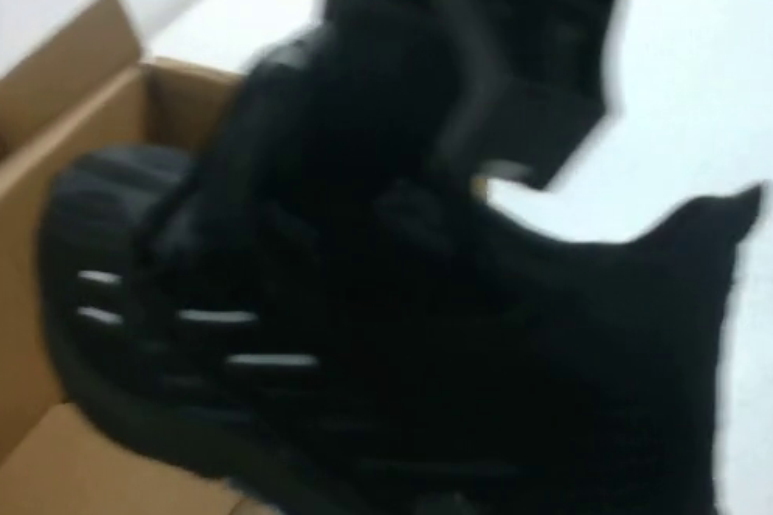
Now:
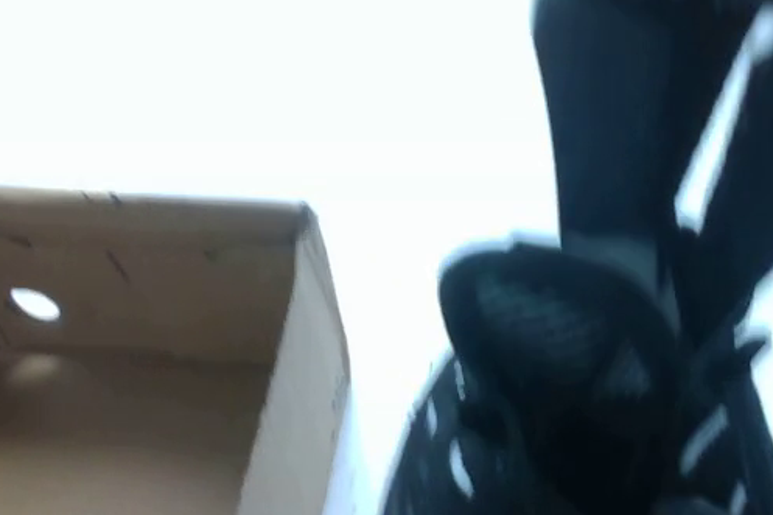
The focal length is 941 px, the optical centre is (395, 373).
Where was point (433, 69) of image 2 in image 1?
[646, 72]
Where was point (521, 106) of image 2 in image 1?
[724, 118]
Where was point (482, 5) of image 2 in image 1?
[710, 25]
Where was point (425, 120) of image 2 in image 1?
[626, 115]
